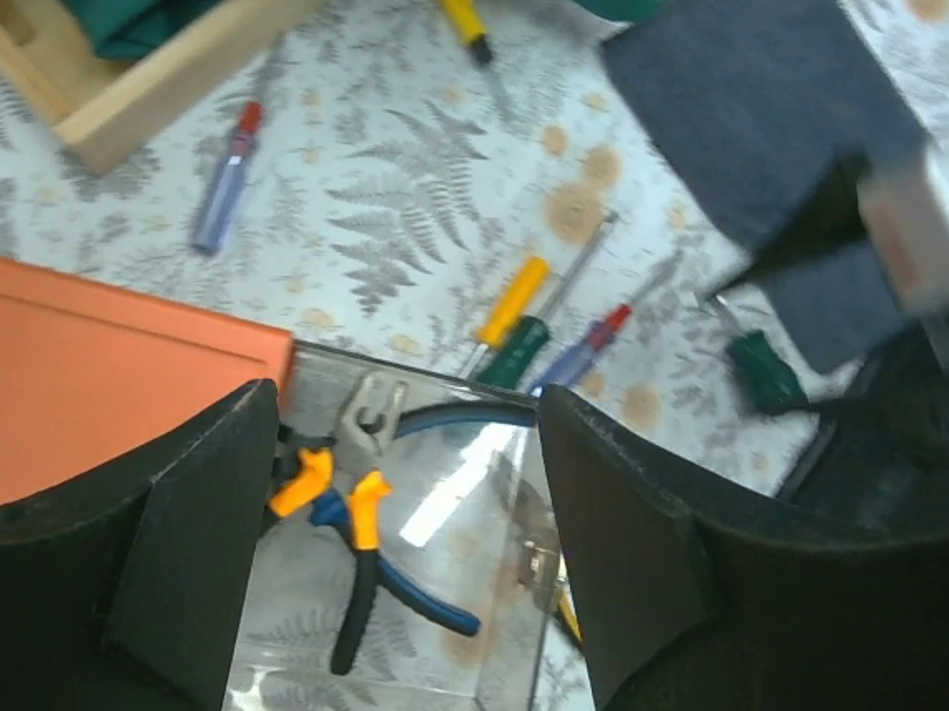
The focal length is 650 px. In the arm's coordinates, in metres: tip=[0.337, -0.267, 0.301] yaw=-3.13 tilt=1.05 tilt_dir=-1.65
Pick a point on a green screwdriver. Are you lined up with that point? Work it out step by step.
Green screwdriver: at (770, 386)
Spot straight below the gripper: (355, 413)
Offset right in the picture ≈ 0.285 m
Offset up in the picture ≈ 0.021 m
Picture right, in the arm's axes = (cos(yaw), sin(yaw)) = (cos(-3.13), sin(-3.13)) = (-1.000, -0.012)
Picture up, in the arm's axes = (-sin(yaw), cos(yaw)) = (0.012, -1.000)
Move = offset right * picture right + offset up * picture up = 0.285 * (-1.000, -0.012) + 0.021 * (0.012, -1.000) = (-0.285, -0.024) m
New position = tip + move = (0.337, -0.267) + (-0.285, -0.024) = (0.052, -0.291) m
Length of the move = sqrt((-0.285)^2 + (-0.024)^2) = 0.286 m
Lined up (within 0.02 m)? 0.286 >= 0.02, so no
